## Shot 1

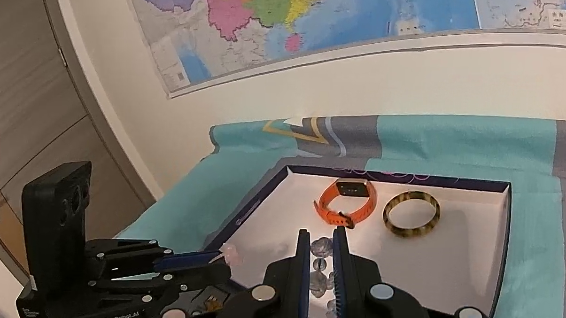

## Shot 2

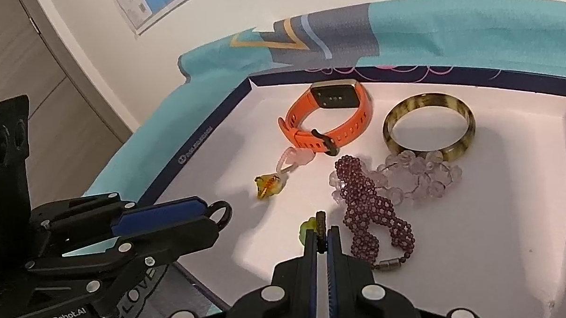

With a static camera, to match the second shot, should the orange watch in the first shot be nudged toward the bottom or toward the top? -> toward the top
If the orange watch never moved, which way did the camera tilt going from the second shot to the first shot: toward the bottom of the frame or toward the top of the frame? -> toward the top of the frame
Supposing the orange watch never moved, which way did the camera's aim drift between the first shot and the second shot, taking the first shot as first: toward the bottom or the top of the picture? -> the bottom
